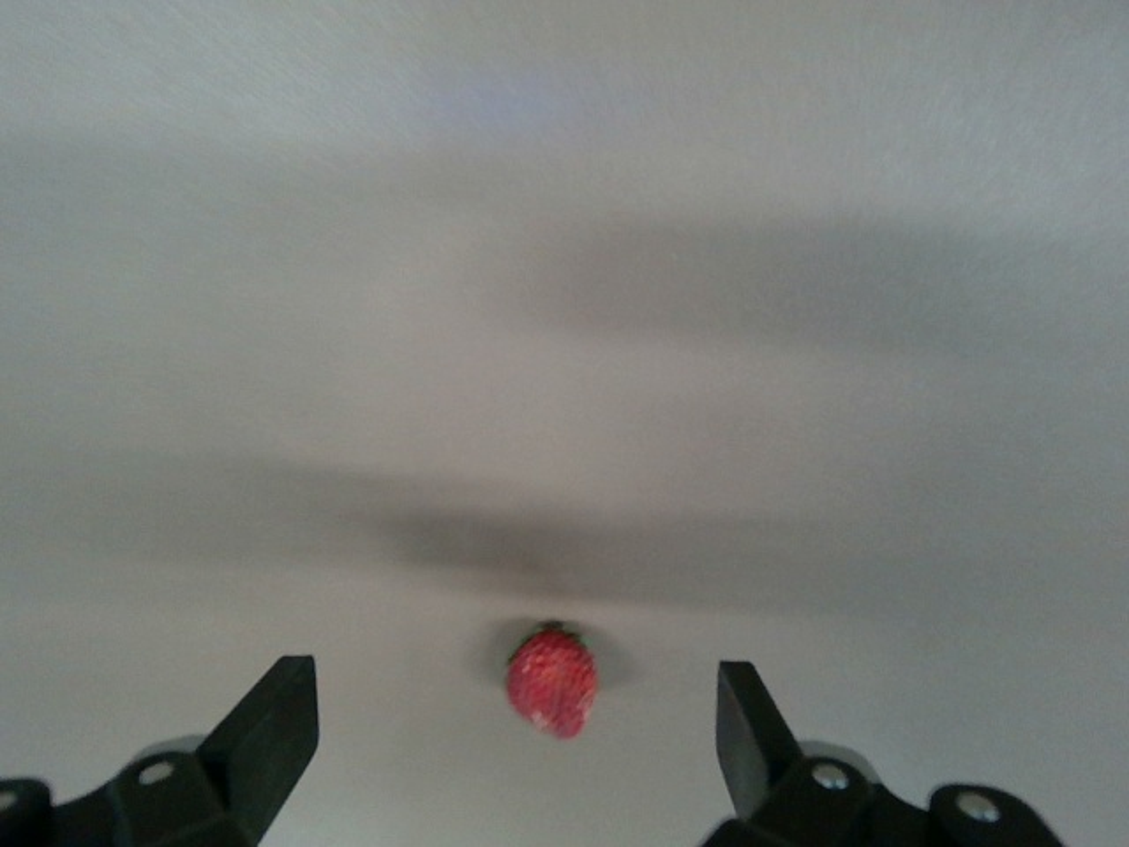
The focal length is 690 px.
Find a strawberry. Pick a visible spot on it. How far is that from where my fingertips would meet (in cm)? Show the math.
Where the fingertips would meet: at (524, 674), depth ≈ 16.4 cm
Strawberry: at (551, 680), depth ≈ 21.4 cm
Ahead = object depth - fingertip depth = 21.4 - 16.4 = 5.0 cm
Right of the fingertips ≈ 0.5 cm
Down from the fingertips ≈ 2.0 cm
Straight-line distance = sqrt(ahead^2 + right^2 + down^2) = sqrt(5.0^2 + 0.5^2 + 2.0^2) = 5.4 cm
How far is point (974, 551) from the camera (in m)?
0.223
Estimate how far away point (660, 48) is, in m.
0.168
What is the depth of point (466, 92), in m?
0.172
